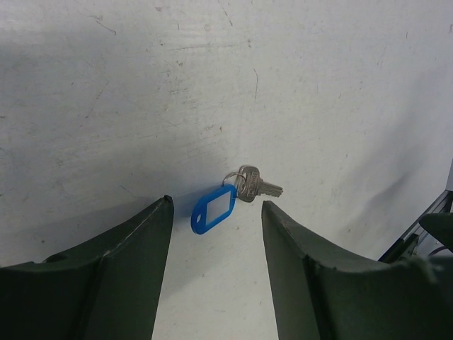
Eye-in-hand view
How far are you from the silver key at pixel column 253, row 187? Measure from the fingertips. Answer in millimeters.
55mm
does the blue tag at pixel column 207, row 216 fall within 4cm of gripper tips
yes
